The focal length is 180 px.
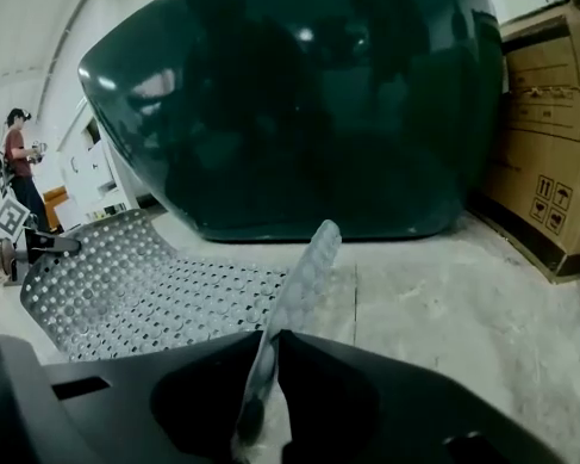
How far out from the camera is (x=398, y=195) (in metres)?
0.306

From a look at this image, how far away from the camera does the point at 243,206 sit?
0.381 m

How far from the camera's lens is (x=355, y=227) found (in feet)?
1.203

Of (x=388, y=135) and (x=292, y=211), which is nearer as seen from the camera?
(x=388, y=135)

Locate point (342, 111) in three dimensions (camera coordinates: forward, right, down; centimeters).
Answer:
(23.8, 7.9, -17.8)

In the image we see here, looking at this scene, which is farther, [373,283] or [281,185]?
[281,185]

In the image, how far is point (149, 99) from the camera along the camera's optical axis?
239 mm

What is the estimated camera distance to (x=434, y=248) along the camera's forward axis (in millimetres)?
324

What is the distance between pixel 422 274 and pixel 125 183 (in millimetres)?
1181

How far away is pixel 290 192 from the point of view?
0.341m

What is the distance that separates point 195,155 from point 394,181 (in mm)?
373

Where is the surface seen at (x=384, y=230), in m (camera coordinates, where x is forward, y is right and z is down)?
(0.360, 0.199, -0.004)

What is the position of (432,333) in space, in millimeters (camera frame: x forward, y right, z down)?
(182, 191, 129)

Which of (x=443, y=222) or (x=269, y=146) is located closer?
(x=269, y=146)

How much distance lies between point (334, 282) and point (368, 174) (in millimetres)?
194

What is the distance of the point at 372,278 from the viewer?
29.0 centimetres

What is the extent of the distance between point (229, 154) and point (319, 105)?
0.174 meters

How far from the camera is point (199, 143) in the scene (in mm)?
295

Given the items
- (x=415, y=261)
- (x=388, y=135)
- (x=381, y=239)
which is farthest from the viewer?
(x=381, y=239)

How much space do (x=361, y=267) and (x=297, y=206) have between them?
170mm

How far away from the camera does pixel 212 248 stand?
0.463 meters

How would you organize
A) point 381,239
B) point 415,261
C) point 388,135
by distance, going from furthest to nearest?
point 381,239 → point 415,261 → point 388,135

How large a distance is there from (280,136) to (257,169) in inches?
2.94
